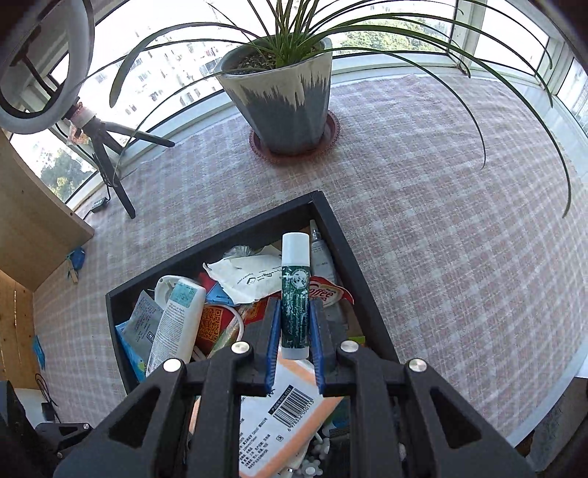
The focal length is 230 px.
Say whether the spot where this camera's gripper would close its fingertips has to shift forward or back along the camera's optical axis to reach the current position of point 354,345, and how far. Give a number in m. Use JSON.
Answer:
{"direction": "back", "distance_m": 0.051}

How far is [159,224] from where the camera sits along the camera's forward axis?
30.7cm

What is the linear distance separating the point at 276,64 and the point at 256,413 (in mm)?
316

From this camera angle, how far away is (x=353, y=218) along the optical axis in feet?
0.850

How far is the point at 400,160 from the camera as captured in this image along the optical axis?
273 millimetres

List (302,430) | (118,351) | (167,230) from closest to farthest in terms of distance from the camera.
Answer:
1. (302,430)
2. (118,351)
3. (167,230)

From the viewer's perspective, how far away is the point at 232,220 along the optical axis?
0.933 feet

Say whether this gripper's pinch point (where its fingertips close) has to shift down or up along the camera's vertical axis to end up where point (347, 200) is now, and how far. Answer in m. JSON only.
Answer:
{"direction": "up", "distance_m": 0.091}

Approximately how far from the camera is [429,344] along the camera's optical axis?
0.200 m

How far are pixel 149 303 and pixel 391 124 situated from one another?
410 mm

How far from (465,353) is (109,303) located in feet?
1.513

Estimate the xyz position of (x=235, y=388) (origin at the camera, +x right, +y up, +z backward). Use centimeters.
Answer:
(-1.9, -4.6, -6.0)

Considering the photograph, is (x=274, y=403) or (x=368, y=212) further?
(x=368, y=212)

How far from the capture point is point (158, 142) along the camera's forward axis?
0.333 m

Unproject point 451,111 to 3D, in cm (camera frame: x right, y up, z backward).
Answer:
(29.0, 24.7, -29.0)

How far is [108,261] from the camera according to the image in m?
0.308

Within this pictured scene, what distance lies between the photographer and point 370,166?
0.277m

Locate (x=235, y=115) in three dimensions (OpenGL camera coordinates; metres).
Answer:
(-0.108, 0.236, -0.354)

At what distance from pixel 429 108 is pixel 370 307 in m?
0.364

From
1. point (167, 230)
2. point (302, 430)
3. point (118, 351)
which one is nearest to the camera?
point (302, 430)

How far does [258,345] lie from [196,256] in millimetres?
176

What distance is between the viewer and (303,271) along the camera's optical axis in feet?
0.384

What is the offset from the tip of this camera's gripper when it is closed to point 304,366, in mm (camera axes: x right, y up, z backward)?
(5, -45, -8)

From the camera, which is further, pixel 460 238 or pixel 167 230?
pixel 167 230

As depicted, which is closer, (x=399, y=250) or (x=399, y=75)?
(x=399, y=250)

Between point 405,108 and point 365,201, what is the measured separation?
0.213 meters

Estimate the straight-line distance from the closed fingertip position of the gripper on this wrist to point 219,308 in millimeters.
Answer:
103
